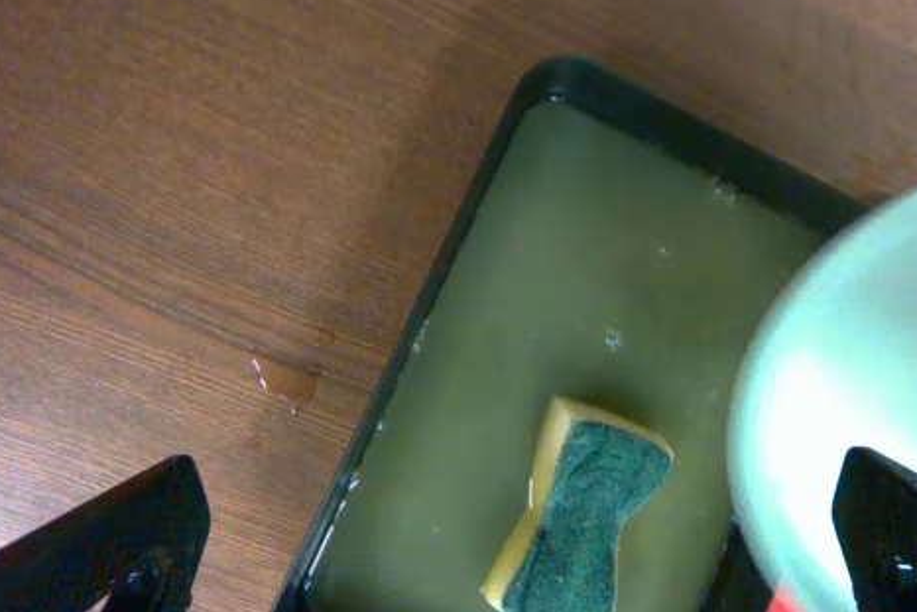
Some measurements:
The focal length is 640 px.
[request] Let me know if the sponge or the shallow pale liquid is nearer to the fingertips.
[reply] sponge
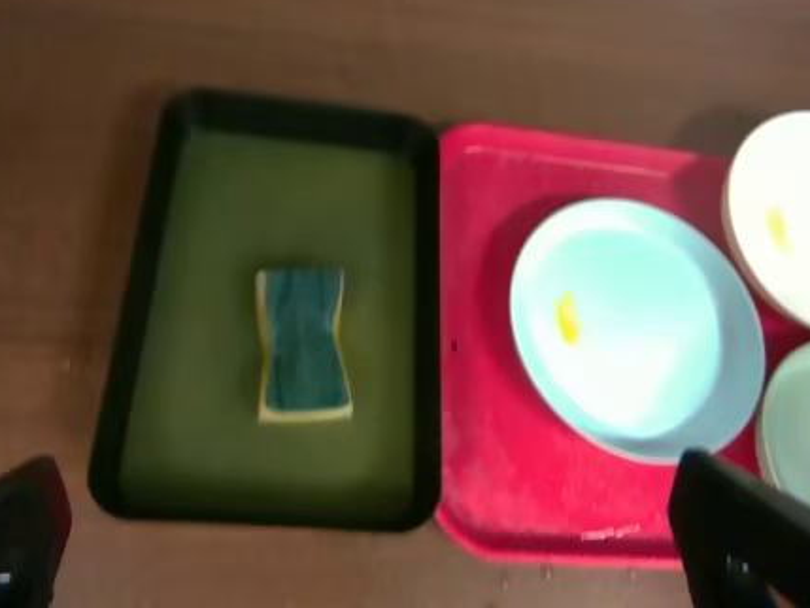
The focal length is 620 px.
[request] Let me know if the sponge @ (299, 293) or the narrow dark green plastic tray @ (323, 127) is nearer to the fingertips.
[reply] sponge
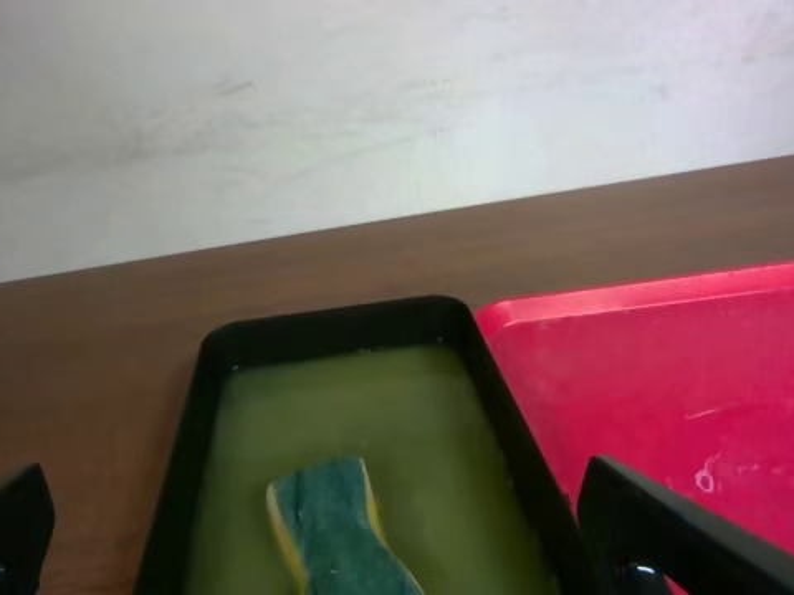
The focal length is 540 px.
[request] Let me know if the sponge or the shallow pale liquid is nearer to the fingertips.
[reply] sponge
